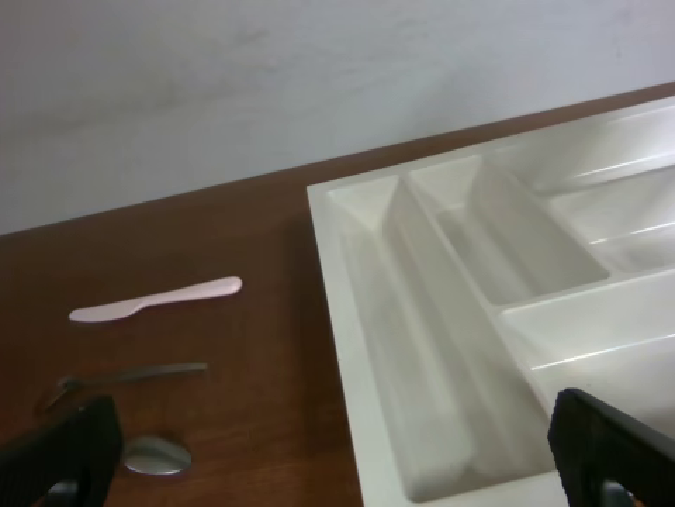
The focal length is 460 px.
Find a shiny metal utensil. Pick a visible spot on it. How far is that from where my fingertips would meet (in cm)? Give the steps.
Where the fingertips would meet: pixel (334, 416), depth ≈ 9.5 cm
Shiny metal utensil: pixel (155, 457), depth ≈ 28.0 cm
Ahead = object depth − fingertip depth = 28.0 − 9.5 = 18.5 cm
Right of the fingertips ≈ -11.3 cm
Down from the fingertips ≈ 9.1 cm
Straight-line distance = √(ahead² + right² + down²) = √(18.5² + (-11.3)² + 9.1²) = 23.5 cm
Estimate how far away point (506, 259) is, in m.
0.374
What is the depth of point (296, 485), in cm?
25.5
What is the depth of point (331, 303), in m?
0.302
